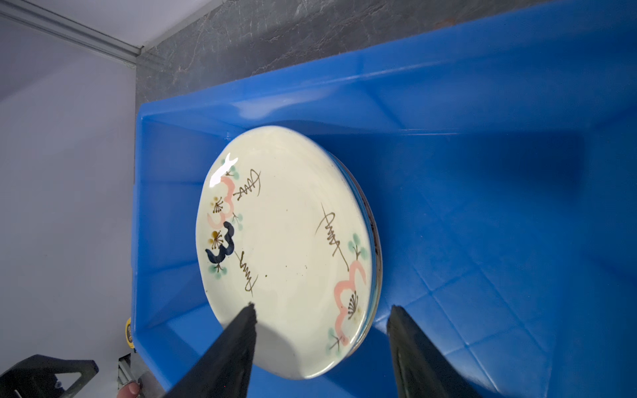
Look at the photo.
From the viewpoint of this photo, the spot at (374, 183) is 18.7 centimetres away.
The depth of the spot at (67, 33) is 45.3 centimetres.
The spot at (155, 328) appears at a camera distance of 25.5 centimetres.
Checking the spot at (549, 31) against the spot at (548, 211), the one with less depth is the spot at (549, 31).
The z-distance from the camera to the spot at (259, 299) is 22.2 centimetres.
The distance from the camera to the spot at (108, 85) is 51.9 centimetres.
